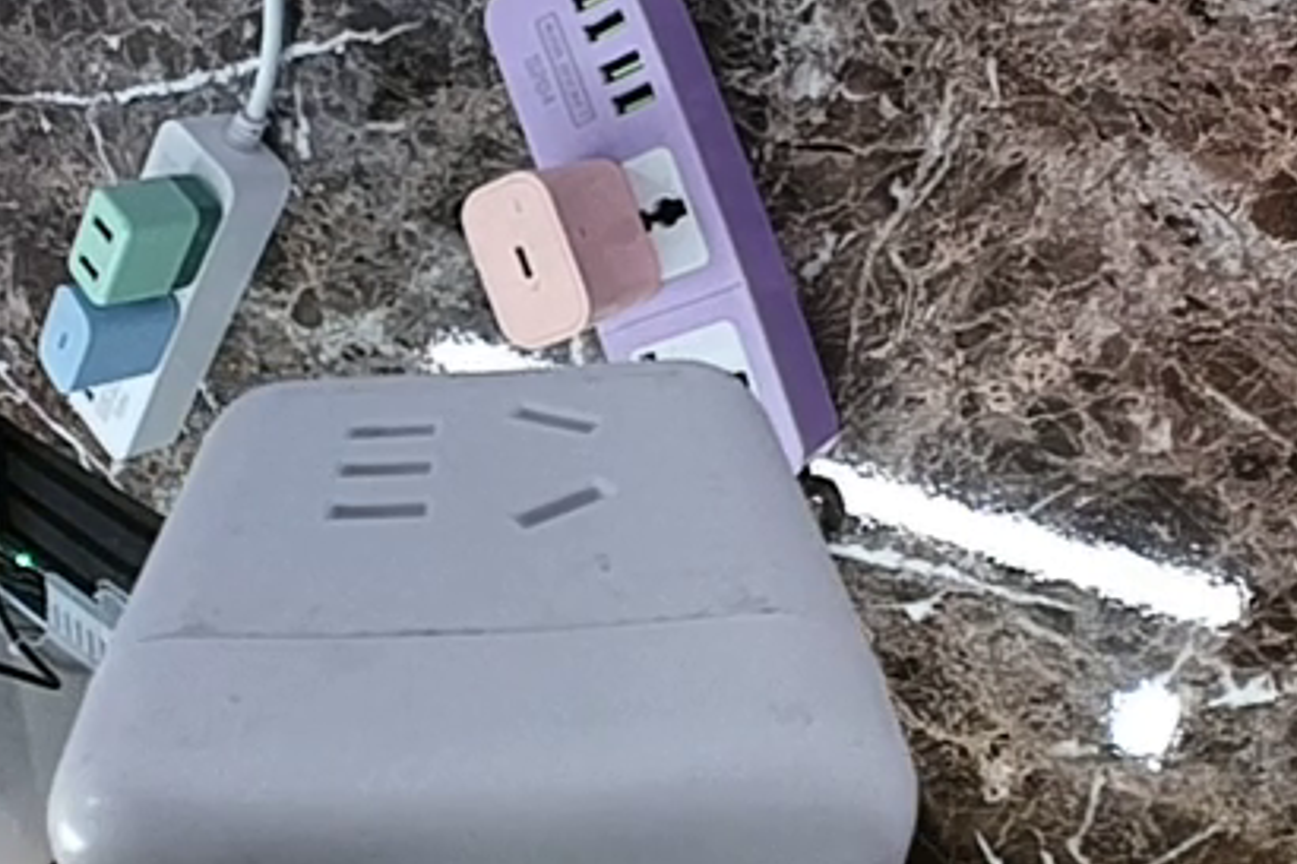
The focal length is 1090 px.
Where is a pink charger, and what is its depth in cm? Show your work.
Pixel: (564, 248)
Opposite edges: (532, 172), (592, 325)
Size in the image = sqrt((592 - 532)^2 + (325 - 172)^2) = 164 px
True size: about 4.0 cm
Distance from the camera = focal length * true size / size in the image = 1090 * 4.0 / 164 = 26.6 cm
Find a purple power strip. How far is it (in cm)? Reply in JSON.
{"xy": [599, 49], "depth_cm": 29.2}
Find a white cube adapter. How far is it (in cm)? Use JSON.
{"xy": [485, 732], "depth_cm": 6.1}
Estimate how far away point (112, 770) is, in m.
0.060
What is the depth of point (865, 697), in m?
0.063
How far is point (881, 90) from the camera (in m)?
0.280
